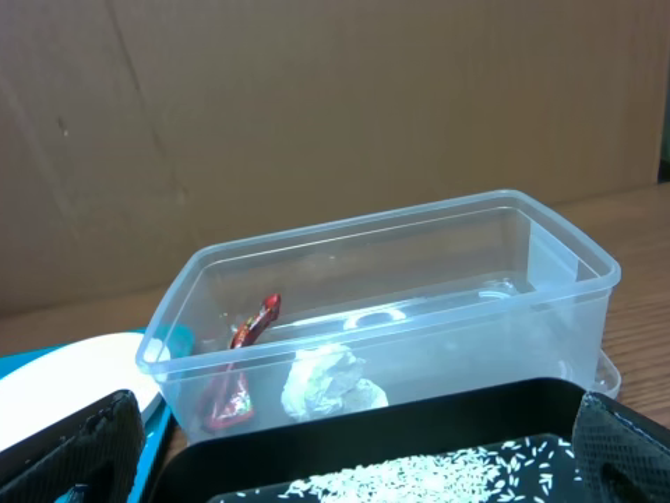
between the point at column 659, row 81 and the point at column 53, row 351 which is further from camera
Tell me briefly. The more distant is the point at column 659, row 81.
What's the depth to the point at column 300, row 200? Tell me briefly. 0.609 m or so.
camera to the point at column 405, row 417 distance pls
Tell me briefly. 0.291 m from the camera.
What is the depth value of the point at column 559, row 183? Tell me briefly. I'd estimate 0.627 m.
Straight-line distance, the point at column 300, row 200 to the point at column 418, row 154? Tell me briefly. About 0.167 m, straight-line.
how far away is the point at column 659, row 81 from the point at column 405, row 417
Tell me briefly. I get 0.583 m.
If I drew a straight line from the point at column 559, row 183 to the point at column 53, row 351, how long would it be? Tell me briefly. About 0.656 m, straight-line.
